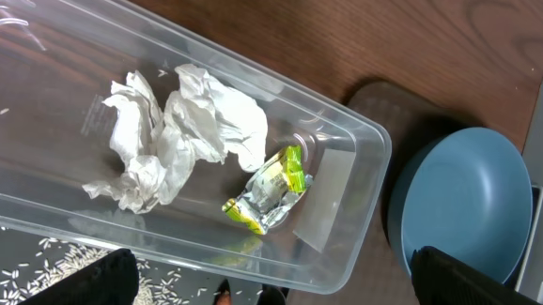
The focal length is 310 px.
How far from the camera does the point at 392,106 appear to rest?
0.34 m

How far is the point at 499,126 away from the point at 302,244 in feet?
1.08

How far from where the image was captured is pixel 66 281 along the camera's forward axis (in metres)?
0.07

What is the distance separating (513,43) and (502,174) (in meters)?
0.19

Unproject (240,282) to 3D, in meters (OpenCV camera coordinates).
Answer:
(-0.030, 0.127, 0.296)

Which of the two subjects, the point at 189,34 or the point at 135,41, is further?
the point at 135,41

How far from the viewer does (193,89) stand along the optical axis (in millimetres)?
211

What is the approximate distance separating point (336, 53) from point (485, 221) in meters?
0.29

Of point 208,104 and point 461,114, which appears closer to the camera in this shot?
point 208,104

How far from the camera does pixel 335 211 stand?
0.26m

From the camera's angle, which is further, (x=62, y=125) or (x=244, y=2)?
(x=244, y=2)

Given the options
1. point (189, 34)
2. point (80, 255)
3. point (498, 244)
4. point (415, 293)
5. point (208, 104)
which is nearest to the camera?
point (415, 293)

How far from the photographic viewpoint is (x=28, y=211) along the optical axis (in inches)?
6.60

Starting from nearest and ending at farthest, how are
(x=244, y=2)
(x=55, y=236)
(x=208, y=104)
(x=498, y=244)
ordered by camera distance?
1. (x=55, y=236)
2. (x=208, y=104)
3. (x=244, y=2)
4. (x=498, y=244)

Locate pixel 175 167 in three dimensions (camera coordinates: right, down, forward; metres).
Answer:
(-0.072, 0.011, 0.229)

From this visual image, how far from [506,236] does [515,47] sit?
255mm

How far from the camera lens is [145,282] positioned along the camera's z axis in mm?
265

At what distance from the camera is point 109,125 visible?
25.3 cm

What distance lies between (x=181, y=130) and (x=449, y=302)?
191mm

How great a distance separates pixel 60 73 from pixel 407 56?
0.35 meters

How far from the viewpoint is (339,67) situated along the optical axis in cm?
32.4

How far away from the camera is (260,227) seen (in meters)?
0.28

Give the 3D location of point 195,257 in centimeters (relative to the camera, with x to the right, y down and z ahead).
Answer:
(-4.9, 6.8, 19.5)
